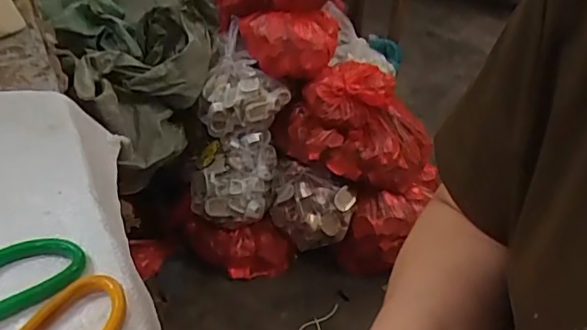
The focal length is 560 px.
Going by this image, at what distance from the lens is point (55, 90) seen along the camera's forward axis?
1.719 feet

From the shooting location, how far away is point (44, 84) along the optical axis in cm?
52.9

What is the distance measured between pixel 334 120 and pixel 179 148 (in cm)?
34.5

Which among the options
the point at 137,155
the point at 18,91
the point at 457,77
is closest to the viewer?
the point at 18,91

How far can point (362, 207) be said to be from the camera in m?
1.285

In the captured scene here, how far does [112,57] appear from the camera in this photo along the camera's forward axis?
1080 mm

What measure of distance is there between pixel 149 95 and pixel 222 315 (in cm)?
49.1

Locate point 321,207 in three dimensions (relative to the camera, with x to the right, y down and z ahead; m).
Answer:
(0.061, 0.093, 1.222)

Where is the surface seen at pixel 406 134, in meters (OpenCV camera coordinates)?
(0.269, -0.073, 1.319)

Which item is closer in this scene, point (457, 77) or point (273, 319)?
point (273, 319)

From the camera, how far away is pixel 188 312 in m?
1.192

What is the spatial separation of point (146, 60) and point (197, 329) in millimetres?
576

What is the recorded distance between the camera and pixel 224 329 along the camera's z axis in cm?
117.3

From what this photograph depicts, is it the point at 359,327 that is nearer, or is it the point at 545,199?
the point at 545,199

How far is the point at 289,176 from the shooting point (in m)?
1.279

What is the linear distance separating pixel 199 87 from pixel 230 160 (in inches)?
6.72

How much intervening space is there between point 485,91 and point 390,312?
0.452 feet

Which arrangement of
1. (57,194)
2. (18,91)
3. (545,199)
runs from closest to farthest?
(545,199) → (57,194) → (18,91)

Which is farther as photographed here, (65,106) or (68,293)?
(65,106)

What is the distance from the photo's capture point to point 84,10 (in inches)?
41.72

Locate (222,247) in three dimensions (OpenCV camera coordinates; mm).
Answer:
(-160, 185, 1249)

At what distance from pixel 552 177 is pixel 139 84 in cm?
96.0

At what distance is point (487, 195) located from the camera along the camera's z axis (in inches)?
12.90
